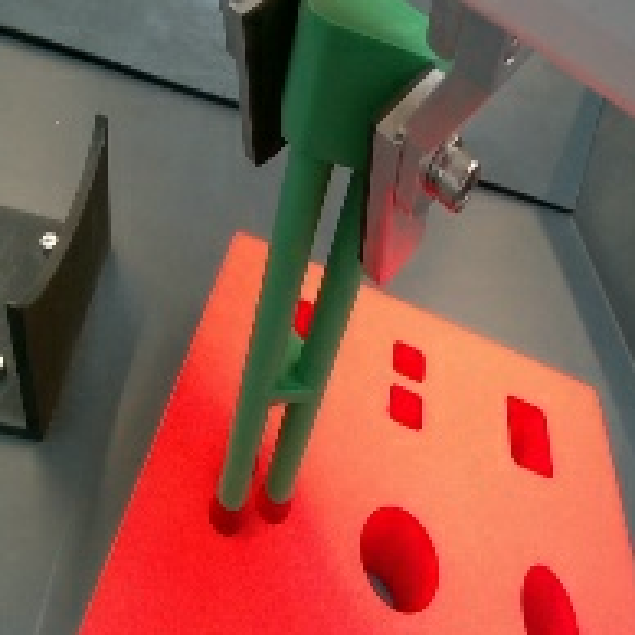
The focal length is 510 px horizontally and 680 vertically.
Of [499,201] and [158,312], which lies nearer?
[158,312]

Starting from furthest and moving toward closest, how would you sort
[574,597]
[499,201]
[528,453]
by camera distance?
[499,201]
[528,453]
[574,597]

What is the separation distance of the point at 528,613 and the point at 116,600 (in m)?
0.190

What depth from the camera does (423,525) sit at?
0.766 ft

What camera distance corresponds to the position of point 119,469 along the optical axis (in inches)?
10.31

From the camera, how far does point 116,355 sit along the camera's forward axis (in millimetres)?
297

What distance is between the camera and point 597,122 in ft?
1.698

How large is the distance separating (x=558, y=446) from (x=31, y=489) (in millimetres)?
271

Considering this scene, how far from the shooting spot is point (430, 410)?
270 millimetres

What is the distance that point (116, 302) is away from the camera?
1.038 feet

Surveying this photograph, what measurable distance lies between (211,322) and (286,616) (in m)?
0.115

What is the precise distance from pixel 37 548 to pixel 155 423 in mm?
71

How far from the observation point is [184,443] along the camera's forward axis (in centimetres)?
22.4

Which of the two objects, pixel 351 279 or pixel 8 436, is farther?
pixel 8 436

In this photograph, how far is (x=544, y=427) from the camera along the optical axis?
288 mm

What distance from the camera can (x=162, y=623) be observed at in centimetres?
18.5

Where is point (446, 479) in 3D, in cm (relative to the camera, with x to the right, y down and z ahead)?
(6.2, 5.8, 25.0)

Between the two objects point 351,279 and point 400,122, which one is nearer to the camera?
point 400,122

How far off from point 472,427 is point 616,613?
86 millimetres

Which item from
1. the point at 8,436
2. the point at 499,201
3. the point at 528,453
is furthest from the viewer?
the point at 499,201

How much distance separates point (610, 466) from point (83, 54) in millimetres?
472

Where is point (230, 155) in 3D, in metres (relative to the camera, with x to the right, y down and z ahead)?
(-0.073, -0.103, 0.427)

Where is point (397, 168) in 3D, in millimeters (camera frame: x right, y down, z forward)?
(17, -24, 108)
